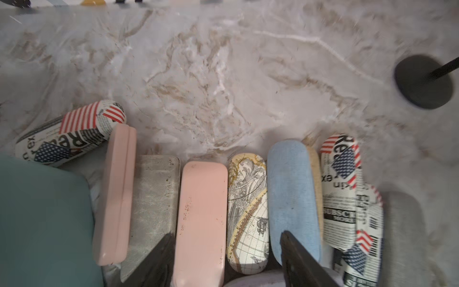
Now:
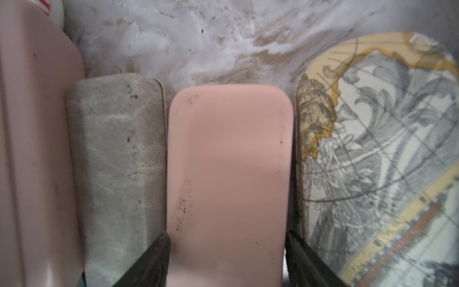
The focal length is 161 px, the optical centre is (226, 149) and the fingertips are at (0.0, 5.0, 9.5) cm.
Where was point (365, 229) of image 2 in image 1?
[243, 207]
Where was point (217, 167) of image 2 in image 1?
[202, 191]
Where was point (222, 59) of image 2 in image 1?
[201, 149]
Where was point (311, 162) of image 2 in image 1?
[230, 187]
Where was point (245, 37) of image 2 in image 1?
[211, 143]
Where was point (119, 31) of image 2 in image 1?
[153, 131]
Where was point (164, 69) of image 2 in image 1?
[175, 150]
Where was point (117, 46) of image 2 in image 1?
[151, 137]
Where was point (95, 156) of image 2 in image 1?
[146, 187]
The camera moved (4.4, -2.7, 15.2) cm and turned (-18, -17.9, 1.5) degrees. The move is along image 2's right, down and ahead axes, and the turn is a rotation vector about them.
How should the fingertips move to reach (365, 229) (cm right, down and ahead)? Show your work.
Match in image 1: (243, 207)
Lens distortion: small
Corrected for the turn = (243, 207) rotated by (18, 17.9, -1.5) degrees = (296, 155)
Parallax in y = 155 − 229 = -74 px
Pixels from centre = 155 − 149 = 6 px
Depth = (focal length × move down − pixels from centre × move ahead) / parallax = (161 × (-2.7) − 6 × 15.2) / (-74) = (-434.7 − 91.2) / (-74) = -525.9 / (-74) = 7.1 cm
Right of the camera ≈ 6.2 cm
Down from the camera ≈ 3.3 cm
Offset = (right, down, depth) − fingertips = (6.2, 3.3, 7.1) − (0.0, 5.0, 9.5) = (6.2, -1.7, -2.4) cm
Between the fingers? no
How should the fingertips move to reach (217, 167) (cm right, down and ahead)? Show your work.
Match in image 1: (202, 191)
Lens distortion: small
Corrected for the turn = (202, 191) rotated by (18, 17.9, -1.5) degrees = (254, 139)
Parallax in x = 254 − 217 = 37 px
Pixels from centre = 254 − 226 = 28 px
Depth = (focal length × move right − pixels from centre × move ahead) / parallax = (161 × 4.4 − 28 × 15.2) / 37 = (708.4 − 425.6) / 37 = 282.8 / 37 = 7.6 cm
Right of the camera = (x − centre x) × depth / focal length = (217 − 226) × 7.6 / 161 = -0.4 cm
Down from the camera = (y − centre y) × depth / focal length = (167 − 149) × 7.6 / 161 = 0.8 cm
Offset = (right, down, depth) − fingertips = (-0.4, 0.8, 7.6) − (0.0, 5.0, 9.5) = (-0.4, -4.2, -1.9) cm
Between the fingers? no
